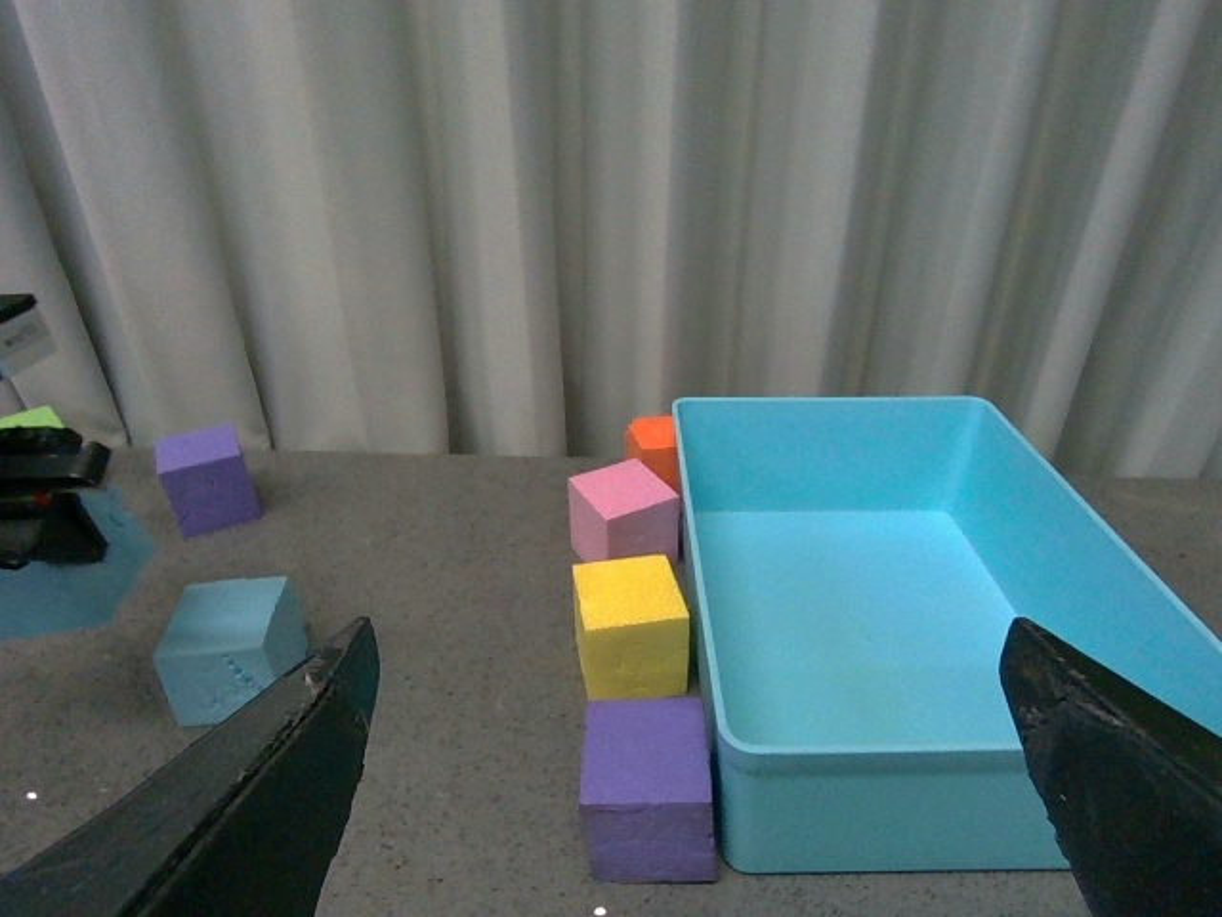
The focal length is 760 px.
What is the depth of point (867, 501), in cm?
62.7
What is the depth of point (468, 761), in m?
0.415
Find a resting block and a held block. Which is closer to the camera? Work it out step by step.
Resting block: at (230, 650), depth ≈ 40.8 cm
Held block: at (73, 598), depth ≈ 36.2 cm
Compare the depths: 36.2 < 40.8
Closer to the camera: held block
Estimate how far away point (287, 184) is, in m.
0.597
